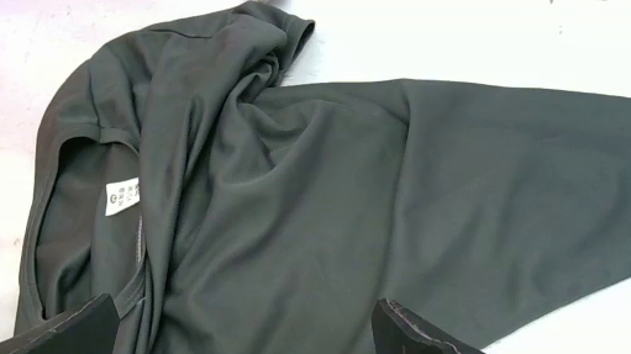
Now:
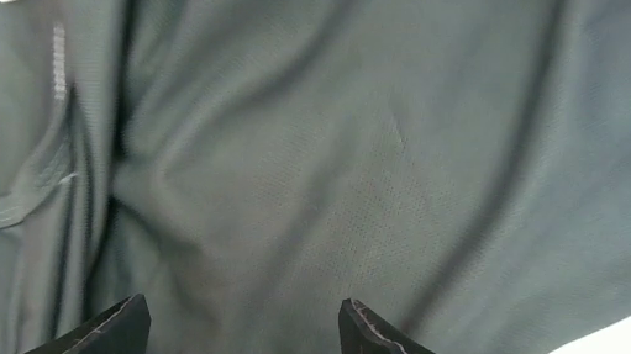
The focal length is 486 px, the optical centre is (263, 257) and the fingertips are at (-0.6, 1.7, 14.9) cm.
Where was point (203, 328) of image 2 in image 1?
out of view
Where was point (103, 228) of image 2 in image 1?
[156, 331]
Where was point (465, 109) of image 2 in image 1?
[355, 256]
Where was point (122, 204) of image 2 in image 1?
[168, 316]
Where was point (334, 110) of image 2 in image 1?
[285, 261]
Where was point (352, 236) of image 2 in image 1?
[300, 328]
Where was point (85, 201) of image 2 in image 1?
[149, 314]
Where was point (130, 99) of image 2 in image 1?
[175, 261]
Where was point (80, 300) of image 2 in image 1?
out of view
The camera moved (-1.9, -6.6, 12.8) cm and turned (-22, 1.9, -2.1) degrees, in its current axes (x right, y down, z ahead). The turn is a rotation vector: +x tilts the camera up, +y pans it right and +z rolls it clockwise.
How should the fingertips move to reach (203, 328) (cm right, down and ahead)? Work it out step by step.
Match in image 1: out of view, so can't triangulate
Estimated depth ≈ 18.7 cm
Right of the camera = (x − centre x) × depth / focal length = (203 − 263) × 18.7 / 486 = -2.3 cm
Down from the camera = (y − centre y) × depth / focal length = (328 − 257) × 18.7 / 486 = 2.7 cm
Offset = (right, down, depth) − fingertips = (-2.3, 2.7, 18.7) − (-0.6, 1.7, 14.9) = (-1.7, 1.0, 3.8) cm
If I closed now, would that point be between the fingertips? no
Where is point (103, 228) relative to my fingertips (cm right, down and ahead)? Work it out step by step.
Match in image 1: (156, 331)
Lens distortion: small
With the camera's turn undone = (156, 331) rotated by (22, -1.9, 2.1) degrees = (138, 137)
Shift in y = 137 − 228 = -91 px
Pixels from centre = 137 − 257 = -120 px
Depth = (focal length × move down − pixels from centre × move ahead) / shift = (486 × (-6.6) − (-120) × 12.8) / (-91) = (-3207.6 − (-1536)) / (-91) = -1671.6 / (-91) = 18.4 cm
Right of the camera = (x − centre x) × depth / focal length = (103 − 263) × 18.4 / 486 = -6.1 cm
Down from the camera = (y − centre y) × depth / focal length = (228 − 257) × 18.4 / 486 = -1.1 cm
Offset = (right, down, depth) − fingertips = (-6.1, -1.1, 18.4) − (-0.6, 1.7, 14.9) = (-5.5, -2.8, 3.5) cm
If I closed now, would that point be between the fingertips? no
